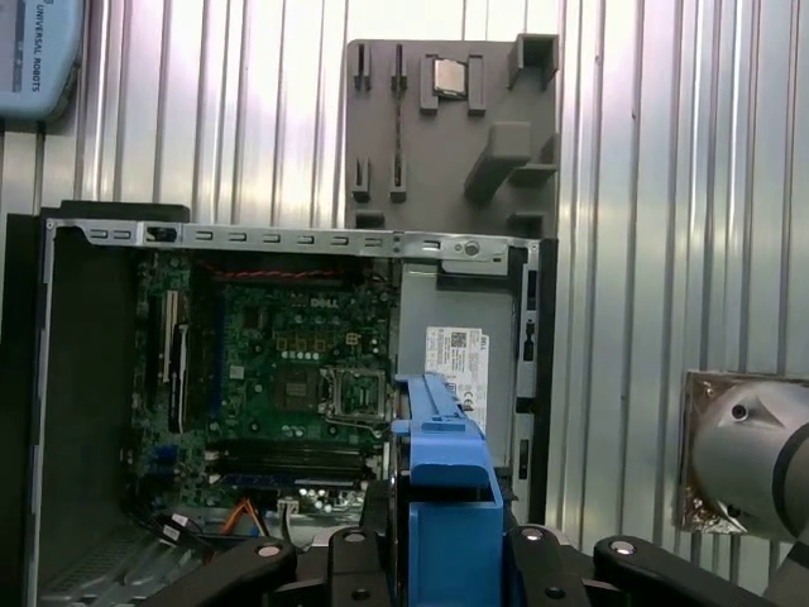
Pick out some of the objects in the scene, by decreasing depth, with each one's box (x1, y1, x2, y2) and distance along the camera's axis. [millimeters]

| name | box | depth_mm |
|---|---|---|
| gray plastic holder | [345, 34, 559, 238] | 494 |
| green motherboard | [128, 252, 398, 507] | 480 |

